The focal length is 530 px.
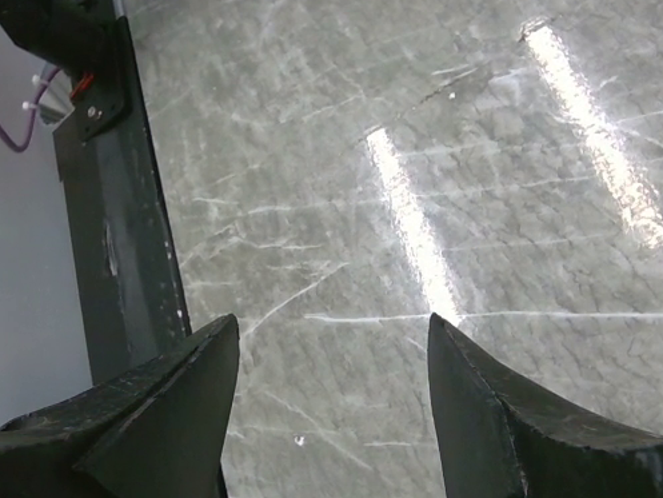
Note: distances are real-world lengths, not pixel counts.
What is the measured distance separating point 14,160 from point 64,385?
0.928 feet

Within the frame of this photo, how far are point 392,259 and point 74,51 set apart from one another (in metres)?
0.393

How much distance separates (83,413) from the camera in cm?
8.1

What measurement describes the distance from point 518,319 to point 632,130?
0.117 m

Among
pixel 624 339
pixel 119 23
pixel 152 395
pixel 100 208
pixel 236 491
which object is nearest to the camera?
pixel 152 395

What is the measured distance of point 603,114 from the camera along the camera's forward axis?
28.2 cm

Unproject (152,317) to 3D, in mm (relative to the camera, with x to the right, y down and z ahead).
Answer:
(-149, 57, 439)

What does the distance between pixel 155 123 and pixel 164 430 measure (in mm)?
445

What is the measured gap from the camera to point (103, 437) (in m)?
0.071

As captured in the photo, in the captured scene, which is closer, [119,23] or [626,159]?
[626,159]

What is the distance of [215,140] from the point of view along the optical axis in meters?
0.442

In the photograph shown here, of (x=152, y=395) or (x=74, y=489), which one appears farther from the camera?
(x=152, y=395)

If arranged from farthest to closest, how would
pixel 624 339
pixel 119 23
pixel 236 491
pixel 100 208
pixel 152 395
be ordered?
1. pixel 119 23
2. pixel 100 208
3. pixel 236 491
4. pixel 624 339
5. pixel 152 395

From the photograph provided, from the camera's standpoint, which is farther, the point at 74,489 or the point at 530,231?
the point at 530,231

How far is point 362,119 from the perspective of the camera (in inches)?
14.45

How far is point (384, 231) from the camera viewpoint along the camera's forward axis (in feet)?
1.119

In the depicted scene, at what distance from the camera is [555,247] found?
28.3cm

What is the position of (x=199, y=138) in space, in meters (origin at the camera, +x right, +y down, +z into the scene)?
(-0.112, -0.094, 0.454)

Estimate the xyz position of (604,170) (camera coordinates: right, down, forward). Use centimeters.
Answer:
(14.7, -4.2, 27.7)

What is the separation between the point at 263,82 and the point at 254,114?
2.7 cm

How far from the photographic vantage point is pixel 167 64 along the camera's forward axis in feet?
1.630

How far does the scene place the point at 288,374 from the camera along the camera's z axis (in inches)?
14.20

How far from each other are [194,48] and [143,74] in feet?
0.222
